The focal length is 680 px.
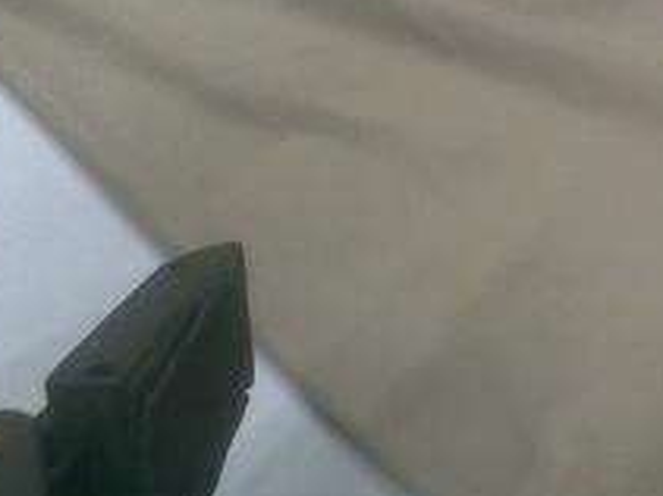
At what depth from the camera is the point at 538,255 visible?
14.8 centimetres

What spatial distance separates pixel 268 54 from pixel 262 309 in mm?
72

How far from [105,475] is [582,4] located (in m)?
0.183

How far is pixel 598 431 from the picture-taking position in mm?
127

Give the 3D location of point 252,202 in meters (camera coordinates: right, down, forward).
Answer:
(-0.017, -0.010, 0.154)

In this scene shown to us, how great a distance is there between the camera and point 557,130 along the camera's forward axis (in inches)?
6.58

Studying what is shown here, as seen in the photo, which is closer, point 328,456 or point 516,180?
point 328,456

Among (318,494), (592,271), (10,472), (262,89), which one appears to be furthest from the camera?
(262,89)

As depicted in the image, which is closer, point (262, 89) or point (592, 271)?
point (592, 271)

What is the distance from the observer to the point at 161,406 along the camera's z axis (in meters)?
0.070

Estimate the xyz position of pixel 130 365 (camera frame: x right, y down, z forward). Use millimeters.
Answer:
(-19, 11, 68)

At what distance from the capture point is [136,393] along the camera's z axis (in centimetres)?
6.6

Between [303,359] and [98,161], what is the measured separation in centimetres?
6.6

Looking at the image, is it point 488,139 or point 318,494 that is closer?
point 318,494

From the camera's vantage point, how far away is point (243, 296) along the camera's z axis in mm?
98

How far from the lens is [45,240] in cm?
14.9

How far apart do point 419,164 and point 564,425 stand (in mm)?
68

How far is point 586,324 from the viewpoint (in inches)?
5.49

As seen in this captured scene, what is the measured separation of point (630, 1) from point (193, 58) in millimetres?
128

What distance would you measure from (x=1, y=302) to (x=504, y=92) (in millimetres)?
124

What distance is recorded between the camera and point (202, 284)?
0.086 metres

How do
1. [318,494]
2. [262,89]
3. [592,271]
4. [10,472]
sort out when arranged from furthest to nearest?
[262,89] > [592,271] > [318,494] > [10,472]

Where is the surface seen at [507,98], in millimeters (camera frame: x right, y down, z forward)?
(46, -39, 173)
